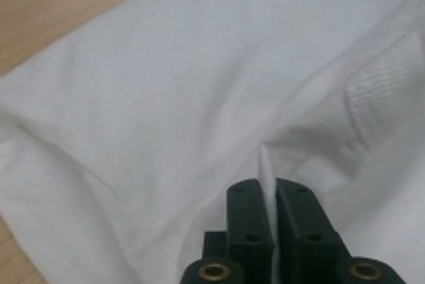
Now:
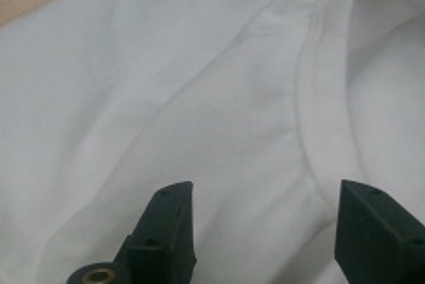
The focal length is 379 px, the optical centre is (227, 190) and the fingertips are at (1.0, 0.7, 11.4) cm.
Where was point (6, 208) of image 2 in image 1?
[153, 171]
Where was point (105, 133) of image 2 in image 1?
[243, 104]
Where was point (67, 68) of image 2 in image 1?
[202, 38]
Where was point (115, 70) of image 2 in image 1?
[250, 43]
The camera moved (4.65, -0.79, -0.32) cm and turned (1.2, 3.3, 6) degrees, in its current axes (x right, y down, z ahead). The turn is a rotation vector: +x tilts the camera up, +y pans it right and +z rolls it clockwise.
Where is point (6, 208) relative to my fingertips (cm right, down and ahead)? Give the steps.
Match in image 1: (153, 171)
Lens distortion: small
Without the rotation = (153, 171) rotated by (-1.2, -3.3, -6) degrees = (129, 188)
Parallax in x = 129 - 6 = 123 px
Pixels from centre = 129 - 227 = -98 px
Depth = (focal length · move right - pixels from centre · move ahead) / parallax = (379 · 4.65 - (-98) · (-0.32)) / 123 = (1762.35 - 31.36) / 123 = 1730.99 / 123 = 14.1 cm
Right of the camera = (x - centre x) · depth / focal length = (6 - 227) · 14.1 / 379 = -8.2 cm
Down from the camera = (y - centre y) · depth / focal length = (208 - 190) · 14.1 / 379 = 0.7 cm
From the fingertips = (right, down, depth) - fingertips = (-8.2, 0.7, 14.1) - (1.0, 0.7, 11.4) = (-9.2, 0.0, 2.7) cm
Would the fingertips close on that exact spot? no
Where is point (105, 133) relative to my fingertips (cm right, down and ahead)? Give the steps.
Match in image 1: (243, 104)
Lens distortion: small
Without the rotation = (243, 104) rotated by (-1.2, -3.3, -6) degrees = (213, 112)
Parallax in x = 213 - 105 = 108 px
Pixels from centre = 213 - 227 = -14 px
Depth = (focal length · move right - pixels from centre · move ahead) / parallax = (379 · 4.65 - (-14) · (-0.32)) / 108 = (1762.35 - 4.48) / 108 = 1757.87 / 108 = 16.3 cm
Right of the camera = (x - centre x) · depth / focal length = (105 - 227) · 16.3 / 379 = -5.2 cm
Down from the camera = (y - centre y) · depth / focal length = (133 - 190) · 16.3 / 379 = -2.5 cm
From the fingertips = (right, down, depth) - fingertips = (-5.2, -2.5, 16.3) - (1.0, 0.7, 11.4) = (-6.2, -3.2, 4.9) cm
Would the fingertips close on that exact spot? no
